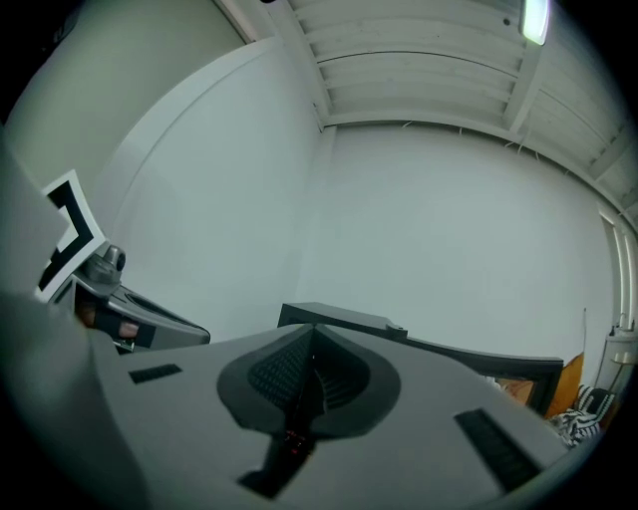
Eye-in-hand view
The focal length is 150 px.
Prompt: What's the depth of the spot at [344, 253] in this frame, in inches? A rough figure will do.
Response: It's about 37 inches away.

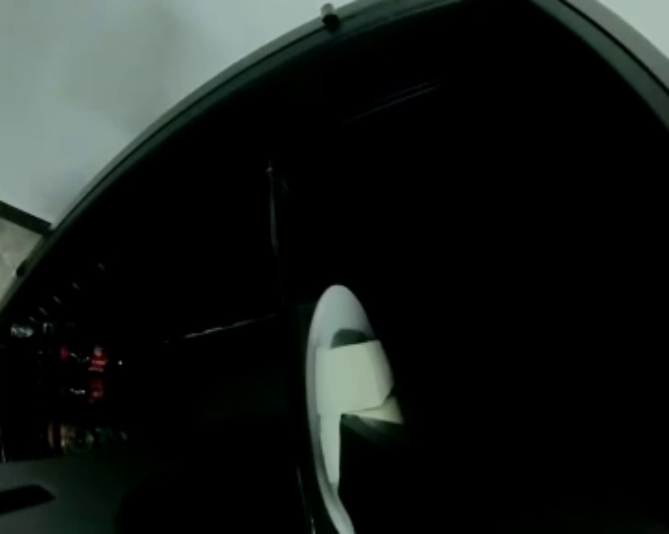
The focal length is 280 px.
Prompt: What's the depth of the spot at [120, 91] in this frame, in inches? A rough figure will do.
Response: It's about 15 inches away.

